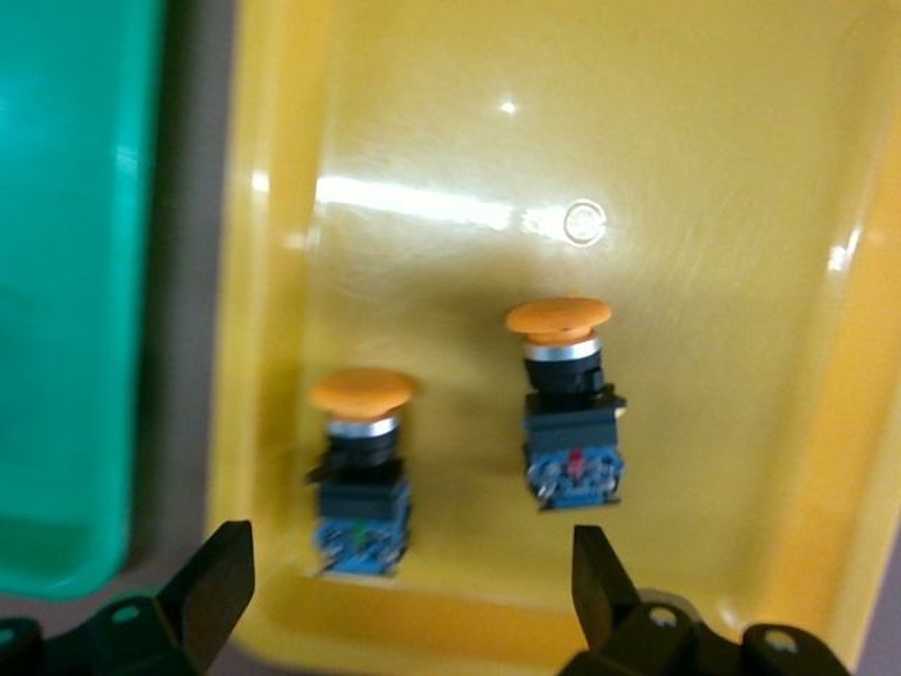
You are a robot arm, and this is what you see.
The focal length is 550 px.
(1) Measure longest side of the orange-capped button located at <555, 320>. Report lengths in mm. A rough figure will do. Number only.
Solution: 37
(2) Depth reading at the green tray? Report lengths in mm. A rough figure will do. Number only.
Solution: 216
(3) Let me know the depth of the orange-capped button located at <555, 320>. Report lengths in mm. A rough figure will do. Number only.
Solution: 201
